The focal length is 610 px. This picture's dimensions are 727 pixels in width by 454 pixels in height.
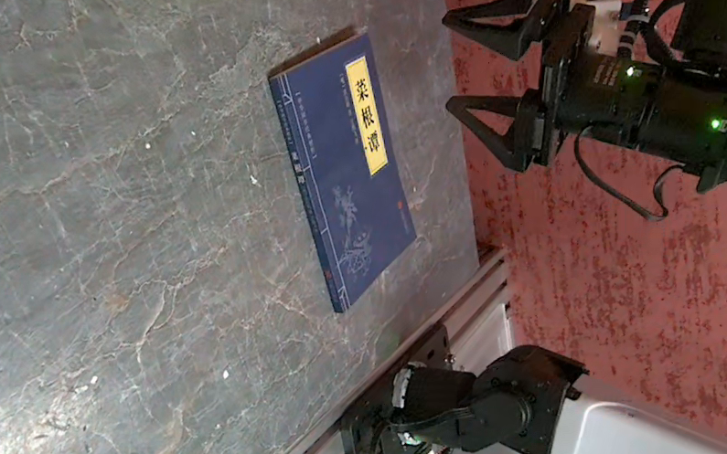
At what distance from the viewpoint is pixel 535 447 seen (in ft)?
1.566

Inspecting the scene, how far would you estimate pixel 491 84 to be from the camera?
80.7cm

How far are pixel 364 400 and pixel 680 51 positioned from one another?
0.332 metres

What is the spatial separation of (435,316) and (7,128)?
1.591 feet

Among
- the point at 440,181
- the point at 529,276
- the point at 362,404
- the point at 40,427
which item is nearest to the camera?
the point at 40,427

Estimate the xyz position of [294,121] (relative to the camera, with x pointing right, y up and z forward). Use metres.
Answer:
(-0.055, 0.073, 0.454)

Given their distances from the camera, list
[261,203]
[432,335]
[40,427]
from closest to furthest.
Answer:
[40,427] → [261,203] → [432,335]

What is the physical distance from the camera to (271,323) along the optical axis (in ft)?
1.435

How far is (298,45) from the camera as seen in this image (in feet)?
1.571

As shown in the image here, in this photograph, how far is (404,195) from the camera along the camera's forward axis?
0.592 meters

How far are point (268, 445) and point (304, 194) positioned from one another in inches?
6.81

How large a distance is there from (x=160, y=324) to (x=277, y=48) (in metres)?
0.214

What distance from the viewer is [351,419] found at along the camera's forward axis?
20.10 inches

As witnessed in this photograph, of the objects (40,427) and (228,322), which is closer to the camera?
(40,427)

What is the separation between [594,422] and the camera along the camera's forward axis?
18.15 inches

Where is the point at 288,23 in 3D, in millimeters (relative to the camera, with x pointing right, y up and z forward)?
(-61, 146, 468)

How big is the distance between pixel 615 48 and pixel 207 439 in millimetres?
383

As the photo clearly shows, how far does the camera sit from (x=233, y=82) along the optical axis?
41.1 cm

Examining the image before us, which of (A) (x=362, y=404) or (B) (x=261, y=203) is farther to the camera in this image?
(A) (x=362, y=404)

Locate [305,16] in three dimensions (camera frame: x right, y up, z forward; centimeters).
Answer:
(-5.0, 15.7, 49.0)

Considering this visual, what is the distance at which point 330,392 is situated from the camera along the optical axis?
19.73 inches

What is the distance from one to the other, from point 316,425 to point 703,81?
347mm

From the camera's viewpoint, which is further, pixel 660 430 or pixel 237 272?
pixel 660 430
